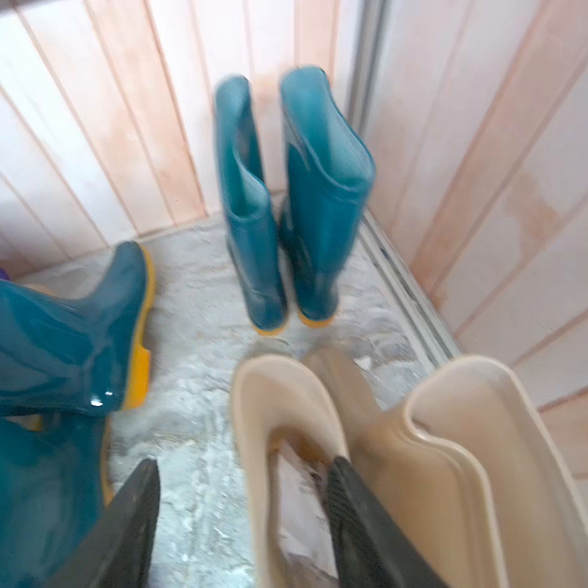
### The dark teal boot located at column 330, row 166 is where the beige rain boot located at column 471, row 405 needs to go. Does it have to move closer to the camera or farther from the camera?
farther

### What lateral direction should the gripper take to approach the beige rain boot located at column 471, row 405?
right

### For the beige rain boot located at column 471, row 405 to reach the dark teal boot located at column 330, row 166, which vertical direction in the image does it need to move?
up

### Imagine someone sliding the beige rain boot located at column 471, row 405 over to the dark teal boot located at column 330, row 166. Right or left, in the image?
left

